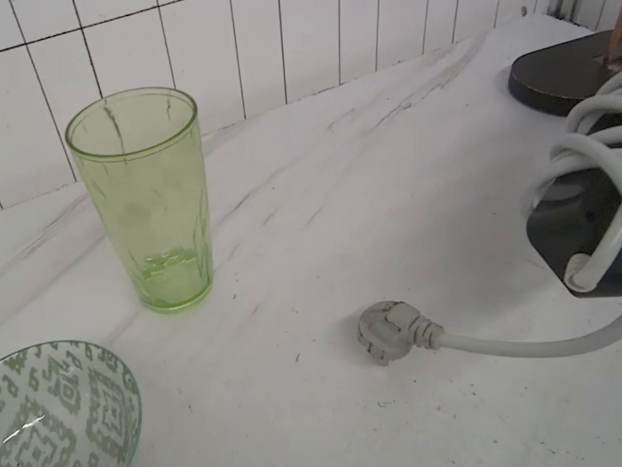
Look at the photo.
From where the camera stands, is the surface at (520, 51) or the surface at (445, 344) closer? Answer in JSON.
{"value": "surface at (445, 344)"}
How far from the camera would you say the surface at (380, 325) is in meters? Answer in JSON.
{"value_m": 0.332}
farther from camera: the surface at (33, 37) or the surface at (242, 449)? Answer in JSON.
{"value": "surface at (33, 37)"}
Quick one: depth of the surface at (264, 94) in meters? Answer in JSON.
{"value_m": 0.610}
